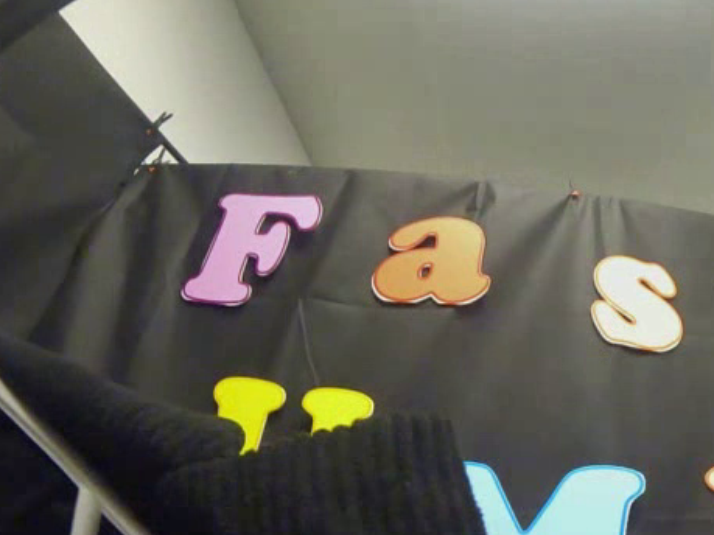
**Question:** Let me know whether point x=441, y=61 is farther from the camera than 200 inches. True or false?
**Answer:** false

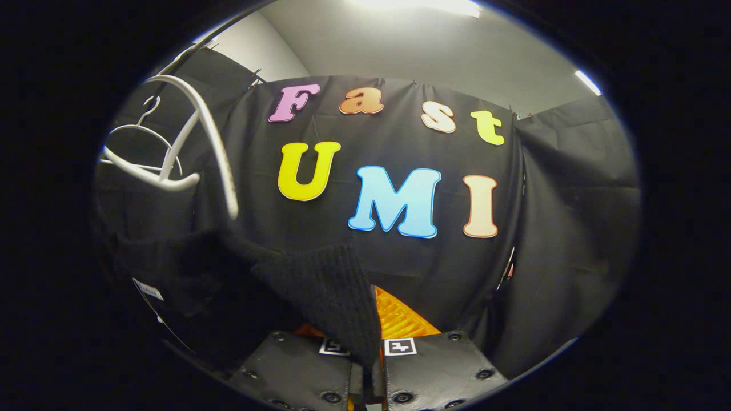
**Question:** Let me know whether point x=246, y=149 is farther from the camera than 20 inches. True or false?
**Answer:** true

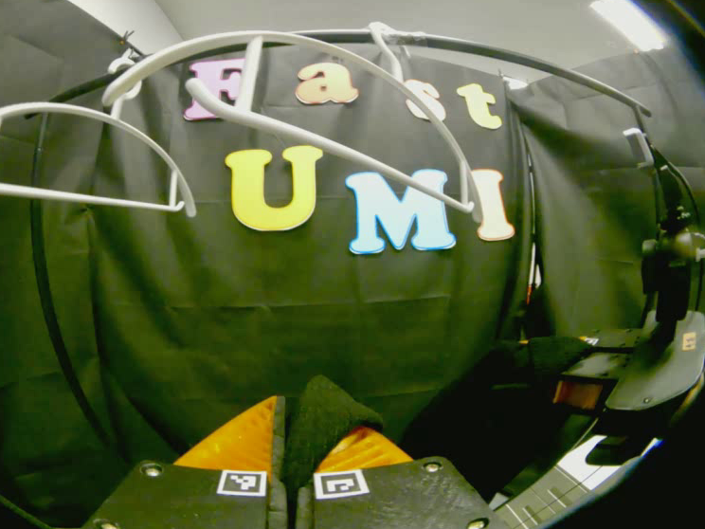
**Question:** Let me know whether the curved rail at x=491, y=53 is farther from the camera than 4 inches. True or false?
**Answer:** true

